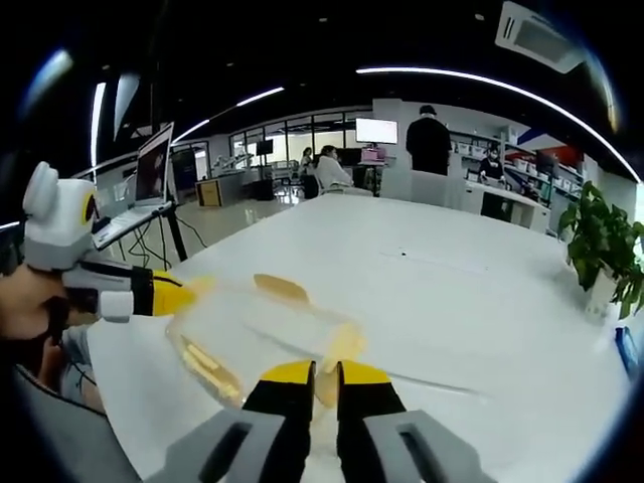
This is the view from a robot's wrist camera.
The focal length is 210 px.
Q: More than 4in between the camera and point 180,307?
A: Yes
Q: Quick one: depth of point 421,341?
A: I'd estimate 241mm.
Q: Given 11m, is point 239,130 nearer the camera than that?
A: Yes
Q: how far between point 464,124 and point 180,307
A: Approximately 5231mm.
